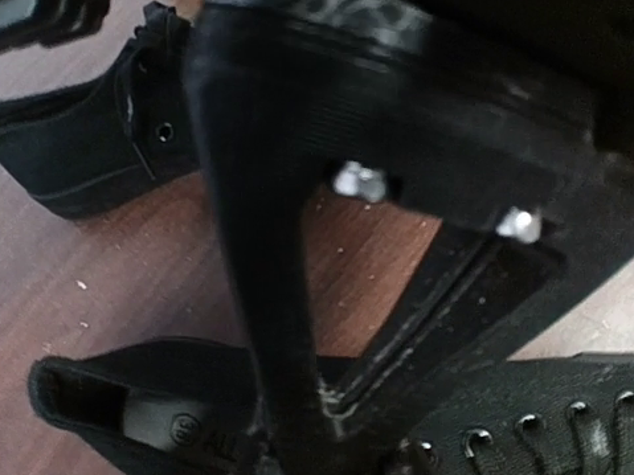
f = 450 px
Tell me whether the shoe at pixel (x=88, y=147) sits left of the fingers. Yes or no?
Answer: Yes.
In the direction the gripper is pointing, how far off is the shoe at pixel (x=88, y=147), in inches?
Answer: 4 in.
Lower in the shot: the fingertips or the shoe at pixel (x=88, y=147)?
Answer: The fingertips.
